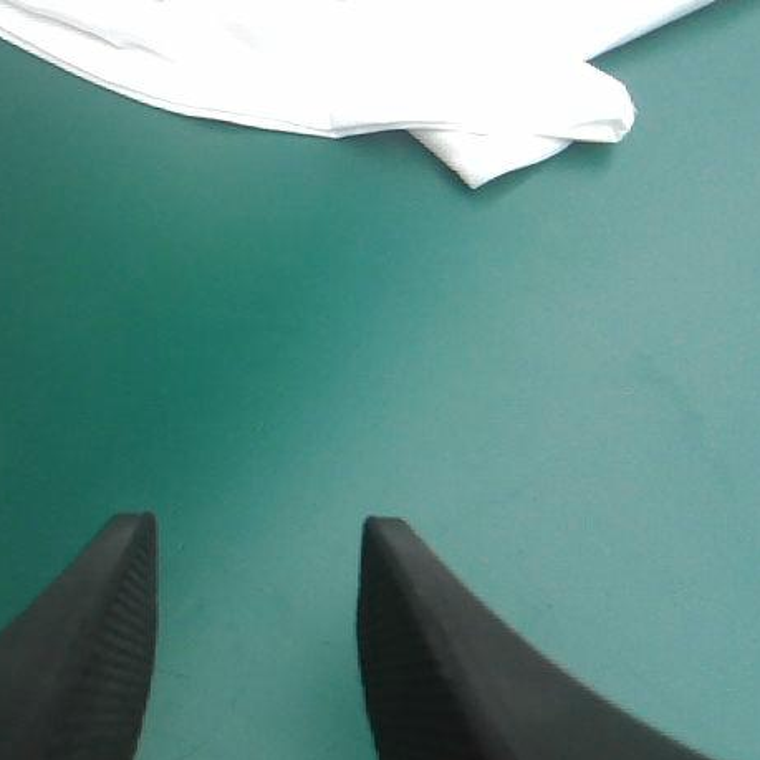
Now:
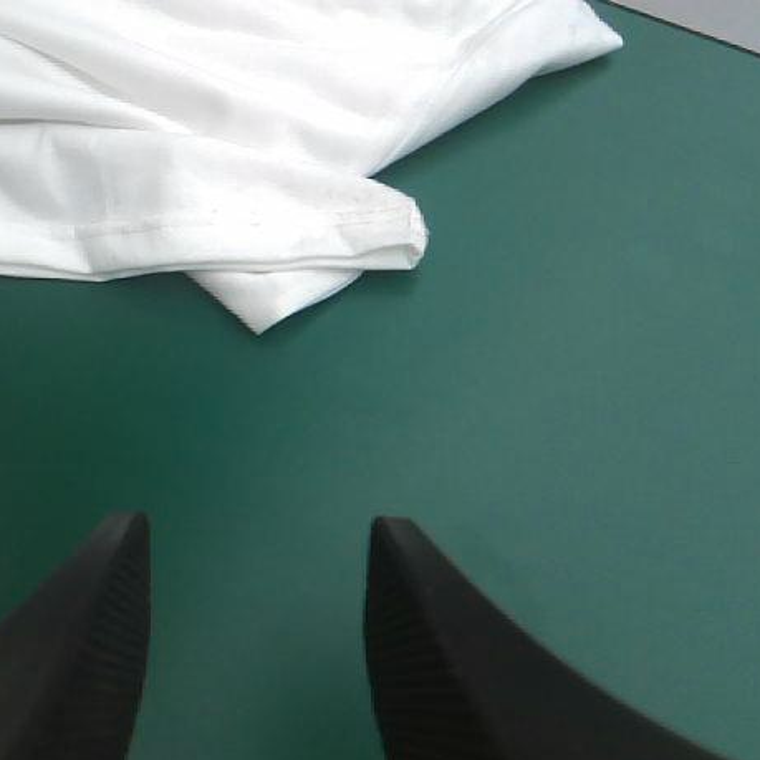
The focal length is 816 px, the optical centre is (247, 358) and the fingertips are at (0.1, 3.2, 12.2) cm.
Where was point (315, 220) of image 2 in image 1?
[534, 95]
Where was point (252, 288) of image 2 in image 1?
[470, 148]
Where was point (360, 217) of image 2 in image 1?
[575, 95]
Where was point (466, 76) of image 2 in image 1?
out of view
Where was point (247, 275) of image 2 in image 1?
[466, 136]
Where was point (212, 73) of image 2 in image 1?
out of view
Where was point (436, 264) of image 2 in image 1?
[639, 137]
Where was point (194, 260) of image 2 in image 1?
[420, 121]
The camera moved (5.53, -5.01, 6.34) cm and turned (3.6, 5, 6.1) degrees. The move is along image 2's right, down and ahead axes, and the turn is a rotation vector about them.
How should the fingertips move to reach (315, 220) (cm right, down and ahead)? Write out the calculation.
Match in image 1: (534, 95)
Lens distortion: small
Corrected for the turn = (534, 95) rotated by (-3.6, -5, -6.1) degrees = (426, 132)
Parallax in x = 426 - 315 = 111 px
Pixels from centre = 426 - 247 = 179 px
Depth = (focal length * move right - pixels from centre * move ahead) / parallax = (816 * 5.53 - 179 * 6.34) / 111 = (4512.48 - 1134.86) / 111 = 3377.62 / 111 = 30.4 cm
Right of the camera = (x - centre x) * depth / focal length = (315 - 247) * 30.4 / 816 = 2.5 cm
Down from the camera = (y - centre y) * depth / focal length = (220 - 358) * 30.4 / 816 = -5.1 cm
Offset = (right, down, depth) - fingertips = (2.5, -5.1, 30.4) - (0.1, 3.2, 12.2) = (2.4, -8.3, 18.2) cm
Between the fingers? no
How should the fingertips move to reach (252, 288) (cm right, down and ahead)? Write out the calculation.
Match in image 1: (470, 148)
Lens distortion: small
Corrected for the turn = (470, 148) rotated by (-3.6, -5, -6.1) degrees = (373, 187)
Parallax in x = 373 - 252 = 121 px
Pixels from centre = 373 - 247 = 126 px
Depth = (focal length * move right - pixels from centre * move ahead) / parallax = (816 * 5.53 - 126 * 6.34) / 121 = (4512.48 - 798.84) / 121 = 3713.64 / 121 = 30.7 cm
Right of the camera = (x - centre x) * depth / focal length = (252 - 247) * 30.7 / 816 = 0.2 cm
Down from the camera = (y - centre y) * depth / focal length = (288 - 358) * 30.7 / 816 = -2.6 cm
Offset = (right, down, depth) - fingertips = (0.2, -2.6, 30.7) - (0.1, 3.2, 12.2) = (0.1, -5.8, 18.5) cm
Between the fingers? no
